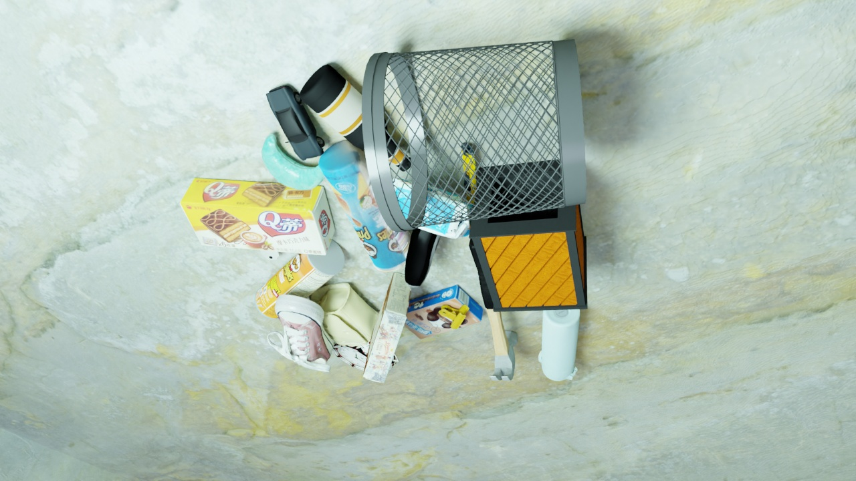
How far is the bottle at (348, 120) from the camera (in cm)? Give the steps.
Edges: (310, 78), (409, 168)
Physical span parallel to the image plane ≈ 18.5 cm
Span in the image = √((409 - 310)² + (168 - 78)²) = 134 px
Focal length ≈ 610 px
Distance = focal length · physical span / span in the image = 610 · 18.5 / 134 = 84.2 cm
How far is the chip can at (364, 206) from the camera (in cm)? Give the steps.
Edges: (331, 145), (399, 268)
Physical span parallel to the image plane ≈ 22.1 cm
Span in the image = √((399 - 331)² + (268 - 145)²) = 141 px
Distance = focal length · physical span / span in the image = 610 · 22.1 / 141 = 95.6 cm
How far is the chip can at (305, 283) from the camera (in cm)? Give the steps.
Edges: (258, 309), (340, 247)
Physical span parallel to the image plane ≈ 19.1 cm
Span in the image = √((340 - 258)² + (309 - 247)²) = 103 px
Distance = focal length · physical span / span in the image = 610 · 19.1 / 103 = 113.1 cm
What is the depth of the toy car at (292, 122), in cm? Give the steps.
Edges: (276, 87), (314, 157)
Physical span parallel to the image plane ≈ 11.3 cm
Span in the image = √((314 - 276)² + (157 - 87)²) = 80 px
Distance = focal length · physical span / span in the image = 610 · 11.3 / 80 = 86.2 cm
